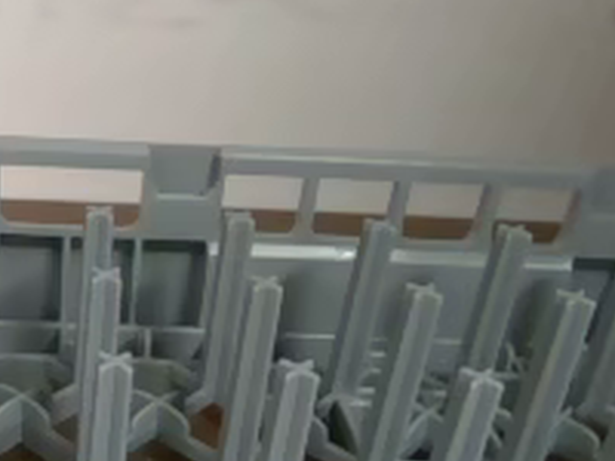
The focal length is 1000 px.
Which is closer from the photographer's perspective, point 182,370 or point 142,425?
point 142,425

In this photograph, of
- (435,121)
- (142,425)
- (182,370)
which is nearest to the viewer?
(142,425)

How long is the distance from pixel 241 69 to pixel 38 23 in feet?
0.410

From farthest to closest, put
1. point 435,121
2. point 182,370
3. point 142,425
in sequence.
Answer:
point 435,121 > point 182,370 > point 142,425

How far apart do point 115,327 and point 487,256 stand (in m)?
0.168

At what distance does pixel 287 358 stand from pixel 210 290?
0.048 meters

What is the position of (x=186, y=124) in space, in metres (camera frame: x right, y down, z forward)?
(-0.075, -0.066, 0.626)

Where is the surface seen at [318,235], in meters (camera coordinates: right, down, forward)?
(0.003, 0.002, 0.470)

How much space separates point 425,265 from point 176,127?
22.0 centimetres

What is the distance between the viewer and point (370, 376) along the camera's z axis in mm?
449

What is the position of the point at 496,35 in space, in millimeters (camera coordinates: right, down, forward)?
(105, -114, 653)

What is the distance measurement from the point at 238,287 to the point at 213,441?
0.064 meters

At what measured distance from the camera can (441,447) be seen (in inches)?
13.00

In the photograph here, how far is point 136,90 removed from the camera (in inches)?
23.93

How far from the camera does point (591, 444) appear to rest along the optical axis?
0.424 m

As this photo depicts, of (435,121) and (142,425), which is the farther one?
(435,121)

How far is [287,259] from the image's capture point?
0.459 meters

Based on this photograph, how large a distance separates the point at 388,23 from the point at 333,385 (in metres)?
0.273

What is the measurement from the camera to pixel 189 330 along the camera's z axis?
1.509 feet

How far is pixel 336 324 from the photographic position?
479 millimetres

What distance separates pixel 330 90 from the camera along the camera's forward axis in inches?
25.24

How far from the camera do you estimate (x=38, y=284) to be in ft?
1.445
